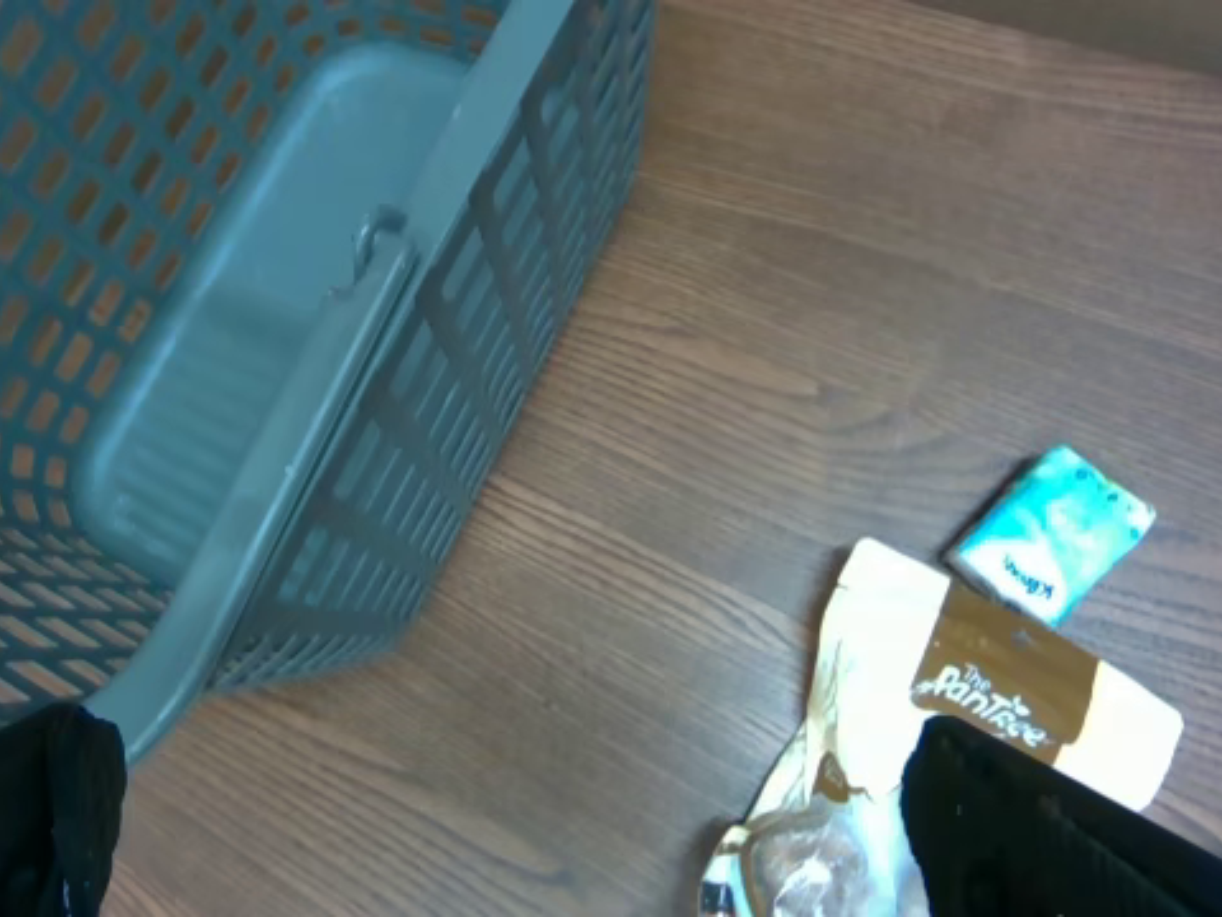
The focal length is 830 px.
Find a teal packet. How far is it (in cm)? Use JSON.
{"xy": [1065, 523], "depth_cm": 37.7}
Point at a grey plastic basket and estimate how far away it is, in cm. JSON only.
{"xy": [141, 255], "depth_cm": 47.3}
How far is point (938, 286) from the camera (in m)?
0.45
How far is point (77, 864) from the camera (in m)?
0.09
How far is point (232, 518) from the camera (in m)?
0.19
